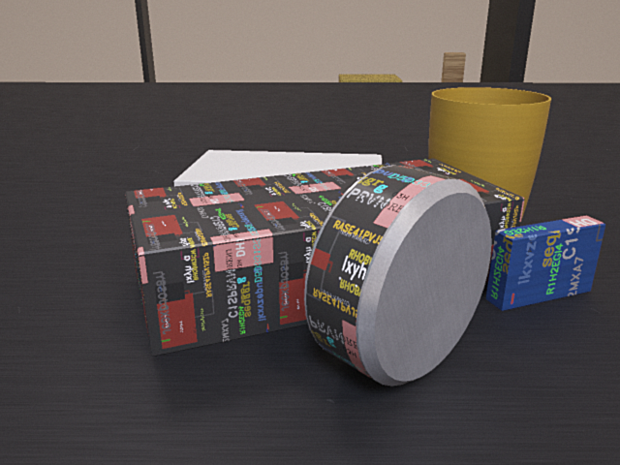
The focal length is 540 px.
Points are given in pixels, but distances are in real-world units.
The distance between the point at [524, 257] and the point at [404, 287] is 105 millimetres.
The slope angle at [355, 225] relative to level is 46 degrees.
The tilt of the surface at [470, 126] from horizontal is 89 degrees.
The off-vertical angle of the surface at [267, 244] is 0 degrees.
